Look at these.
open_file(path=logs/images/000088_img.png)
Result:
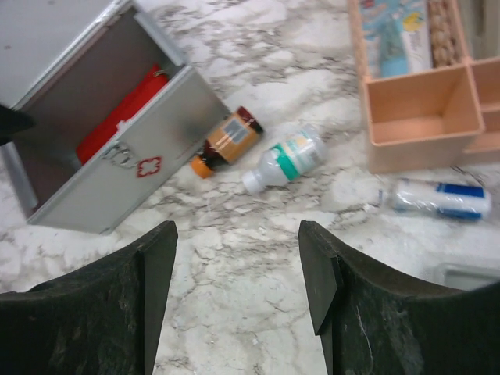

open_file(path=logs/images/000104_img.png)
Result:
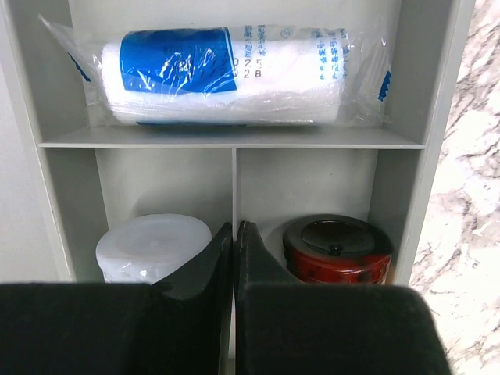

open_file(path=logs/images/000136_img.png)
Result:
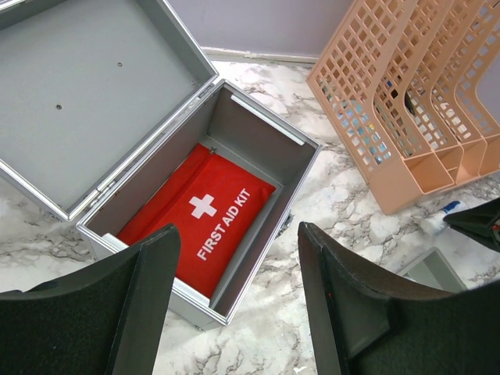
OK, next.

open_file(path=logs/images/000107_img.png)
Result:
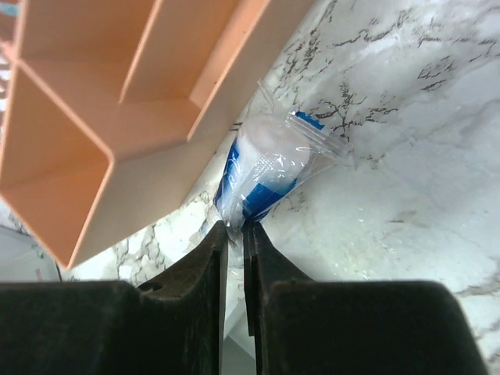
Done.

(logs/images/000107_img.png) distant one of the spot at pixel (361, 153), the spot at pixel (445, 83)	spot at pixel (361, 153)
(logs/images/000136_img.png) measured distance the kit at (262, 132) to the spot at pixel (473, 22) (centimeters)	51
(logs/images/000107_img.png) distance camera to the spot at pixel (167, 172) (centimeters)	16
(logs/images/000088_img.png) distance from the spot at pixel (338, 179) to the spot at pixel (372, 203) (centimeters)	5
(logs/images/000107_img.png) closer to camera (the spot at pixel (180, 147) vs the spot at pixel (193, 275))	spot at pixel (193, 275)
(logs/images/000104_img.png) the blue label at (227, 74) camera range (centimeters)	11
